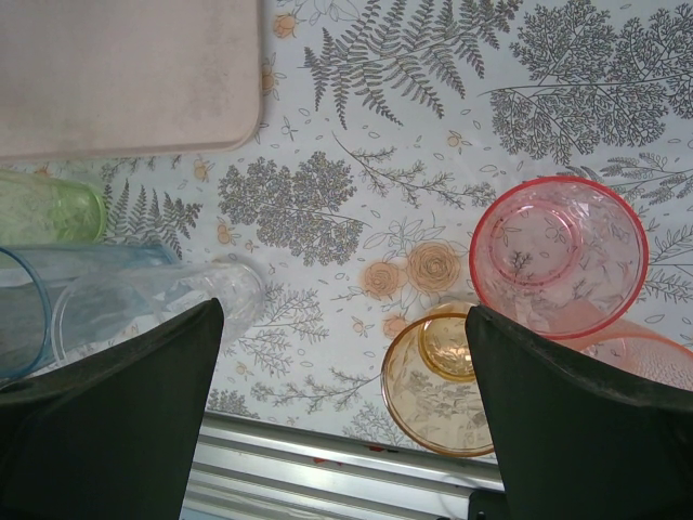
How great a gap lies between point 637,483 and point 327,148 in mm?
300

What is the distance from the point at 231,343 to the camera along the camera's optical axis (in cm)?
37.5

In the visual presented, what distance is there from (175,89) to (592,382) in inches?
14.94

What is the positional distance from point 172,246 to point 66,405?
1.106 ft

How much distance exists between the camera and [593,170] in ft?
0.931

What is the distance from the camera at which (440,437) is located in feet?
0.838

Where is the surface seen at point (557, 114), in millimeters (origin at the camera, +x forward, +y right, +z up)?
(286, 141, 97)

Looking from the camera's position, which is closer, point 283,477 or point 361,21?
point 361,21

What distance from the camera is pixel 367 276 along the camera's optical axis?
1.101ft

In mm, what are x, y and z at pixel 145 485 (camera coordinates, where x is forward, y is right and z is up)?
(94, -45, -51)

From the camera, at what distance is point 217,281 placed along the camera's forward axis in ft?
1.088

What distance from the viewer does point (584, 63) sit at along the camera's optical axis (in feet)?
0.911

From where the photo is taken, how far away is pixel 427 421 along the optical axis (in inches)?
10.53

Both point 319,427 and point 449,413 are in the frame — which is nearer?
point 449,413

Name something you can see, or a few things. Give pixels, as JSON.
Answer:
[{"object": "amber glass", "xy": [439, 379]}]

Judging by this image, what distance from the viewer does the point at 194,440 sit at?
12.4cm

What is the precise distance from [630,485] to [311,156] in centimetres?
30.4

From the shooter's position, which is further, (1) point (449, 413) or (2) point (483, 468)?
(2) point (483, 468)
